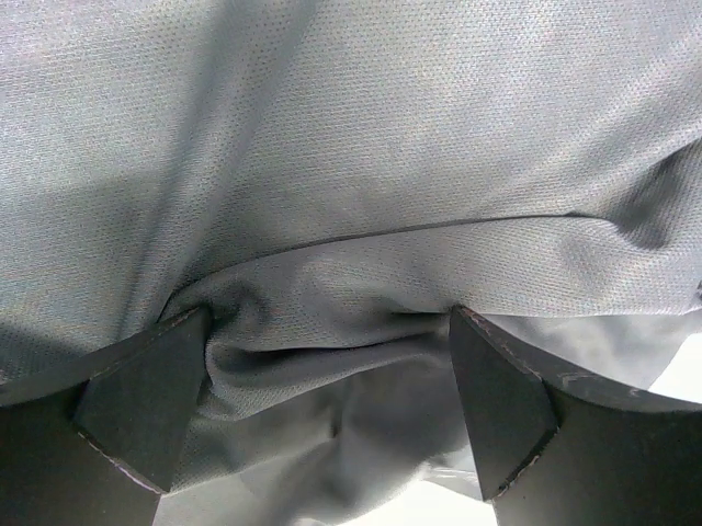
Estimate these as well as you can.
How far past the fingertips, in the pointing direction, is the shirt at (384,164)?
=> approximately 3.5 cm
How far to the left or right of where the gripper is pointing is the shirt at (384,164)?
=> 1.9 cm to the right
